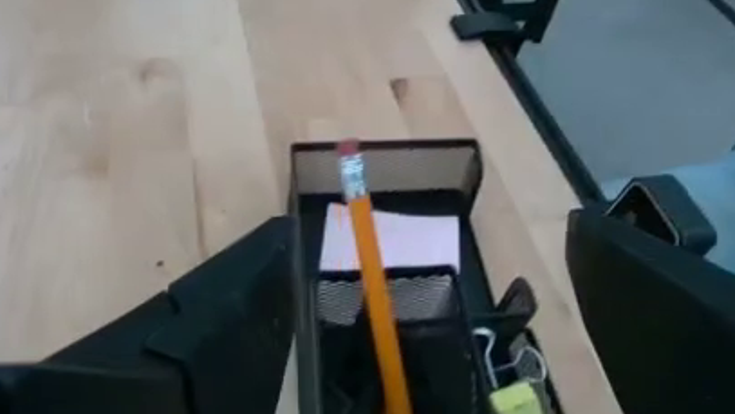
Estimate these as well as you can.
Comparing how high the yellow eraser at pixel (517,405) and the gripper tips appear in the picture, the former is lower.
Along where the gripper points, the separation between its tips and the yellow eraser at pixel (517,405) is 0.088 m.
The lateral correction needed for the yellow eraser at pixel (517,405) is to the right.
